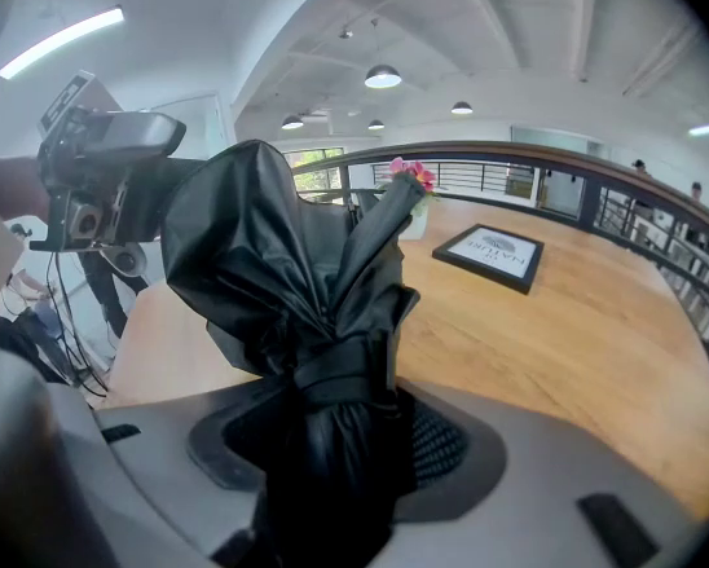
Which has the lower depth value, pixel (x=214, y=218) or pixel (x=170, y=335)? Pixel (x=214, y=218) is nearer.
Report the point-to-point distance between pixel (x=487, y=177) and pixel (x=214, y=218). I'd say 644.5cm.
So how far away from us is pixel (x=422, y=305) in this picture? It's about 21.9cm away.
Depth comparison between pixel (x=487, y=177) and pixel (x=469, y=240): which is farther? Pixel (x=487, y=177) is the more distant one.
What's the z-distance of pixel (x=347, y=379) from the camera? Estimated at 8.6cm.
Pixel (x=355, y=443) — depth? Its depth is about 7.4cm.
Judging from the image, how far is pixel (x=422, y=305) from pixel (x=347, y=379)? Straight line: 15.7cm.
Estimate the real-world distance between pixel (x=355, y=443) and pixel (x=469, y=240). Best guess: 37.0cm.
